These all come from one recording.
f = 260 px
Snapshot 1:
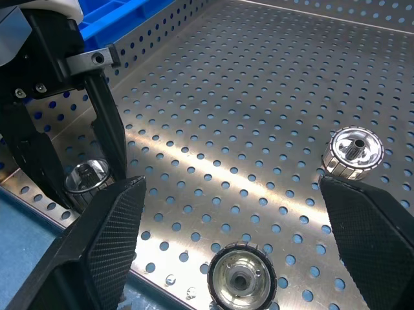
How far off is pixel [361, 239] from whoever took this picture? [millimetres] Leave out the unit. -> 76
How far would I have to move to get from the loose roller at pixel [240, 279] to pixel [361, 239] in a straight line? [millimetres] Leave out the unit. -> 82
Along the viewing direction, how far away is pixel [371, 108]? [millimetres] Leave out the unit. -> 260
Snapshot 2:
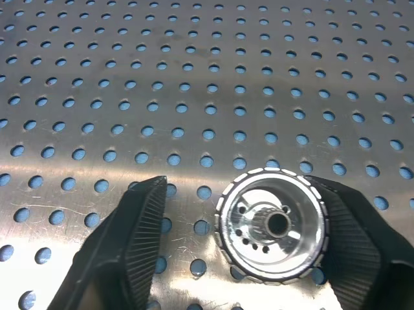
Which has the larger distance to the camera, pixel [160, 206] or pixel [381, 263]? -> pixel [160, 206]
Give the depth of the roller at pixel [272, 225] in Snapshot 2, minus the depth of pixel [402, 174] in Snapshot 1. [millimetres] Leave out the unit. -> -131
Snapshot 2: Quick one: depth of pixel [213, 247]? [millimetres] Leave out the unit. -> 109
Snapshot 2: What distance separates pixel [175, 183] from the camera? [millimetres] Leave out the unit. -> 123
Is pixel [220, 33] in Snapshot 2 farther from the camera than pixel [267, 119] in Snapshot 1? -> no
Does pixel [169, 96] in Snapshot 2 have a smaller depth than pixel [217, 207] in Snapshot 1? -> yes
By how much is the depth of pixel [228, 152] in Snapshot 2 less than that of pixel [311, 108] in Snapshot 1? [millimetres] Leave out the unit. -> 130
